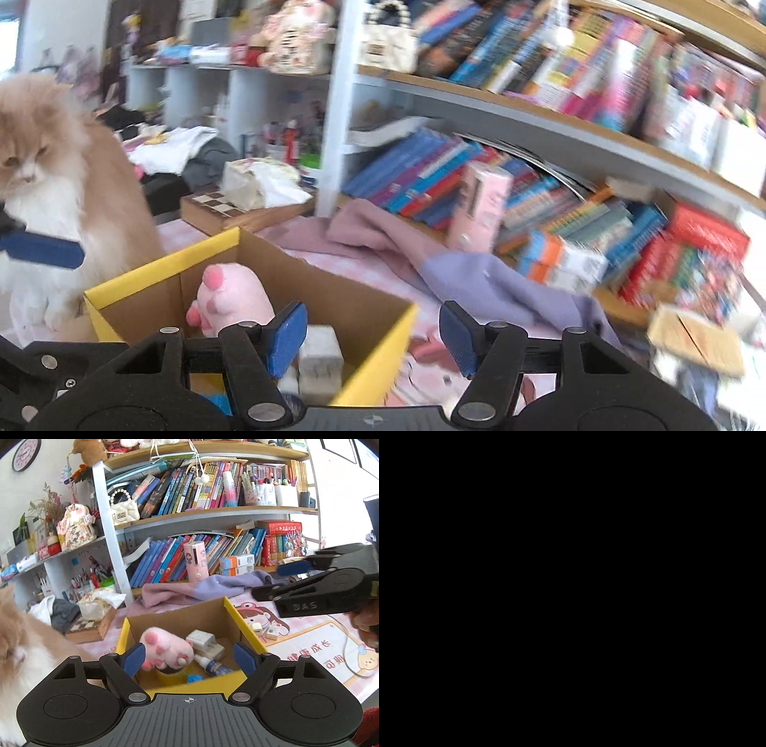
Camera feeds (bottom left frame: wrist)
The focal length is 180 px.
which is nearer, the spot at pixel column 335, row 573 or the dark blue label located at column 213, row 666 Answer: The spot at pixel column 335, row 573
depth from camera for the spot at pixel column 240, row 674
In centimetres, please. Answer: About 21.3 cm
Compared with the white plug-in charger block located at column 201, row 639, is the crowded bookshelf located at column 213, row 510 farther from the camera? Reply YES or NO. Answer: YES
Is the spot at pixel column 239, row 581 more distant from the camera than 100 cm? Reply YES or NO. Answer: NO
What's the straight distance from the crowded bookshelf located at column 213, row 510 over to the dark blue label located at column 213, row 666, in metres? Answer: About 0.538 m
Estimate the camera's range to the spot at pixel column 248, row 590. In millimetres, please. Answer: About 675 mm
